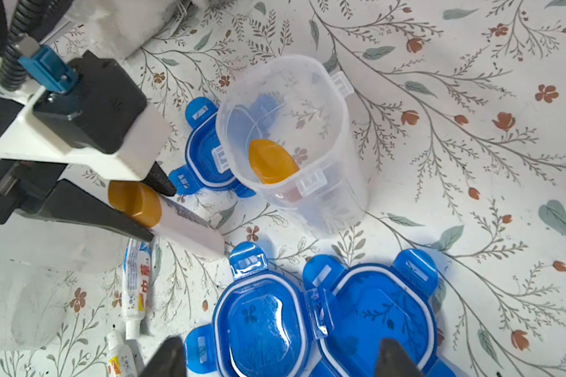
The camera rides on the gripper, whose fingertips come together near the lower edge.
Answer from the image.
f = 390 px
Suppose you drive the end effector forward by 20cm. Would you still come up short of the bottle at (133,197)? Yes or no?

no

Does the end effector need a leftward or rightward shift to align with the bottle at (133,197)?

left

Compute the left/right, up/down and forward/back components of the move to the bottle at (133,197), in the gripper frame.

left by 9.4cm, then down by 5.4cm, then forward by 14.3cm

